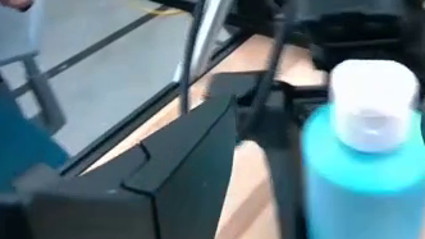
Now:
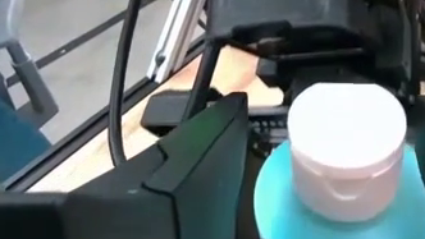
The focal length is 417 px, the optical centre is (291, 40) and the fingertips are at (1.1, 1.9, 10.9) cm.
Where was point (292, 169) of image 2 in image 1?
[335, 115]
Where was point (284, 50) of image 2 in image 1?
[336, 39]
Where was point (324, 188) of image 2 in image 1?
[357, 125]
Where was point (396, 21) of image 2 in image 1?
[419, 21]
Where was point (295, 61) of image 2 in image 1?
[343, 48]
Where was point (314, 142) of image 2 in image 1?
[355, 94]
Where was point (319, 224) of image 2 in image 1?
[350, 155]
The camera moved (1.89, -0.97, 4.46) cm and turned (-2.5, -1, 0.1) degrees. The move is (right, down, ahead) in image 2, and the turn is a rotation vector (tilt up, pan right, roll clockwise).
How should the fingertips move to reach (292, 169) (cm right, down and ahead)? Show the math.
In image 1: (335, 115)
Lens distortion: small
Without the rotation = (335, 115) rotated by (2.5, 1, -0.1) degrees = (342, 96)
Parallax in y = 96 − 169 = -73 px
Pixels from centre = 96 − 40 = 56 px
Depth = (focal length × move down − pixels from centre × move ahead) ÷ parallax = (417 × (-0.97) − 56 × 4.46) ÷ (-73) = (-404.49 − 249.76) ÷ (-73) = -654.25 ÷ (-73) = 9.0 cm
Right of the camera = (x − centre x) × depth ÷ focal length = (292 − 291) × 9.0 ÷ 417 = 0.0 cm
Down from the camera = (y − centre y) × depth ÷ focal length = (169 − 40) × 9.0 ÷ 417 = 2.8 cm
Offset = (right, down, depth) − fingertips = (0.0, 2.8, 9.0) − (1.1, 1.9, 10.9) = (-1.1, 0.9, -1.9) cm
Is that point where the fingertips would close? yes
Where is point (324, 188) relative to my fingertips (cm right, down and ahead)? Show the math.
In image 1: (357, 125)
Lens distortion: small
Without the rotation = (357, 125) rotated by (2.5, 1, -0.1) degrees = (364, 106)
Parallax in y = 106 − 188 = -82 px
Pixels from centre = 106 − 40 = 66 px
Depth = (focal length × move down − pixels from centre × move ahead) ÷ parallax = (417 × (-0.97) − 66 × 4.46) ÷ (-82) = (-404.49 − 294.36) ÷ (-82) = -698.85 ÷ (-82) = 8.5 cm
Right of the camera = (x − centre x) × depth ÷ focal length = (324 − 291) × 8.5 ÷ 417 = 0.7 cm
Down from the camera = (y − centre y) × depth ÷ focal length = (188 − 40) × 8.5 ÷ 417 = 3.0 cm
Offset = (right, down, depth) − fingertips = (0.7, 3.0, 8.5) − (1.1, 1.9, 10.9) = (-0.4, 1.1, -2.4) cm
Is that point where the fingertips would close? maybe
